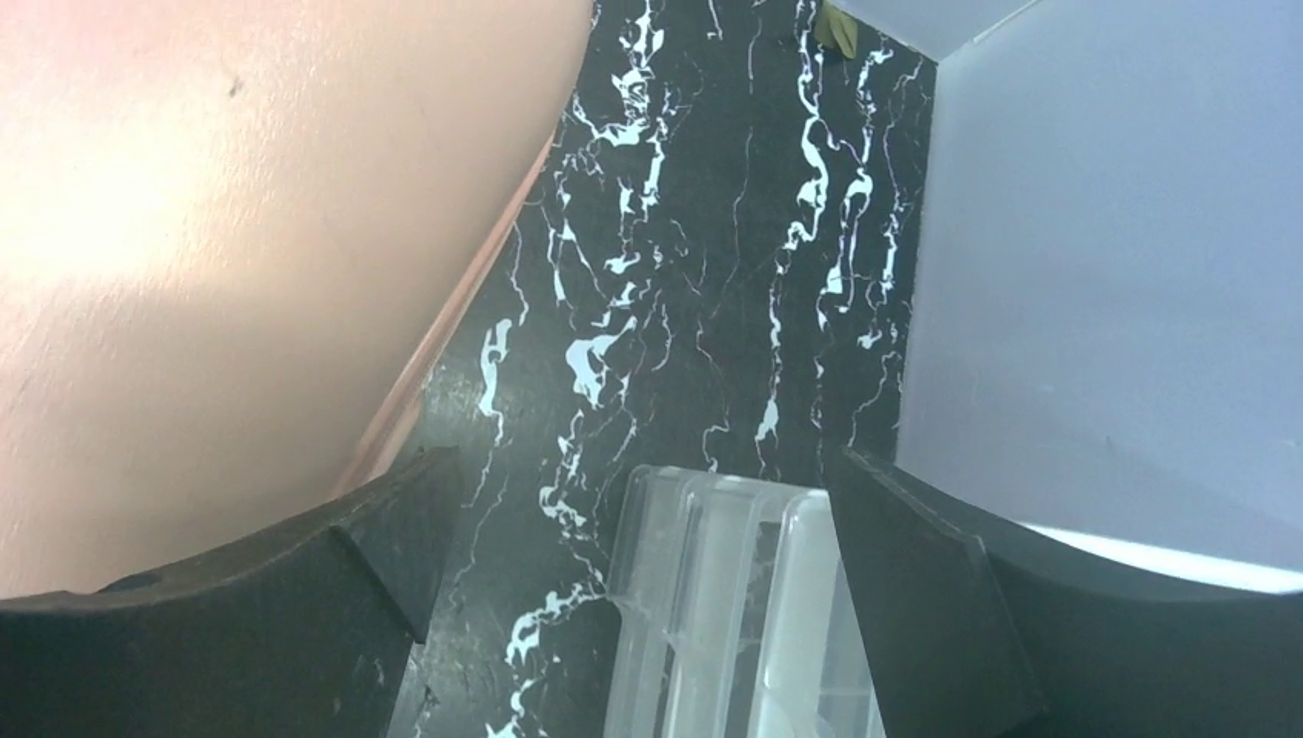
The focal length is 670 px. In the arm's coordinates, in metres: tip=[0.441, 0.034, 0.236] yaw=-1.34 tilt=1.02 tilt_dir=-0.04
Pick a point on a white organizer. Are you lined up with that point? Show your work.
White organizer: at (739, 660)
Where the gripper would land if lowered vertically: (475, 448)
Gap right in the image ≈ 0.088 m
Gap up in the image ≈ -0.086 m
Image right, in the arm's axes = (cos(yaw), sin(yaw)) = (cos(-1.34), sin(-1.34)) = (0.229, -0.973)
Image up, in the arm's axes = (-sin(yaw), cos(yaw)) = (0.973, 0.229)
Move = gap right × image right + gap up × image up = 0.088 × (0.229, -0.973) + (-0.086) × (0.973, 0.229) = (-0.064, -0.105) m
Goal = tip + move = (0.441, 0.034) + (-0.064, -0.105) = (0.377, -0.071) m
Distance to move = √((-0.064)² + (-0.105)²) = 0.123 m
Lined up (within 0.02 m)? 0.123 ≥ 0.02, so no
